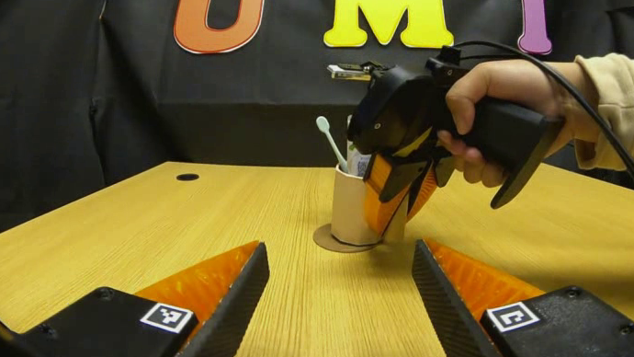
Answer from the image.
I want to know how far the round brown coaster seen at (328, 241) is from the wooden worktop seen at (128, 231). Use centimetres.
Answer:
From the round brown coaster seen at (328, 241) to the wooden worktop seen at (128, 231) it is 28 centimetres.
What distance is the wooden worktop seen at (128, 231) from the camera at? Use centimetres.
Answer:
The wooden worktop seen at (128, 231) appears at a camera distance of 35 centimetres.
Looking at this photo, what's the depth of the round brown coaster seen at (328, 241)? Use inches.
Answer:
The round brown coaster seen at (328, 241) appears at a camera distance of 15 inches.
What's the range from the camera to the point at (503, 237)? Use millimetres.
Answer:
Along the camera's viewing axis, the point at (503, 237) is 341 millimetres out.
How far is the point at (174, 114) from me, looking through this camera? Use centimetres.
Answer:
In camera coordinates, the point at (174, 114) has a depth of 68 centimetres.
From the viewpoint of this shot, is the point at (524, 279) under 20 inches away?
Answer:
yes
